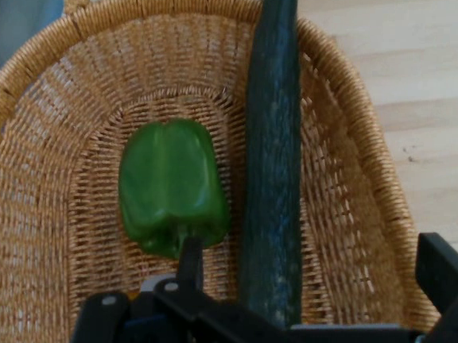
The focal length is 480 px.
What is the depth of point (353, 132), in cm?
30.4
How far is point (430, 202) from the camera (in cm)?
34.2
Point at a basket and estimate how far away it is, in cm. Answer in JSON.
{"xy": [27, 183], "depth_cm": 35.1}
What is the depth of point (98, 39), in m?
0.362
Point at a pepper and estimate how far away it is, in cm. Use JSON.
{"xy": [171, 186], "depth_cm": 29.5}
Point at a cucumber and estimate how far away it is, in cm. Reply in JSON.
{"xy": [272, 174], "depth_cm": 29.3}
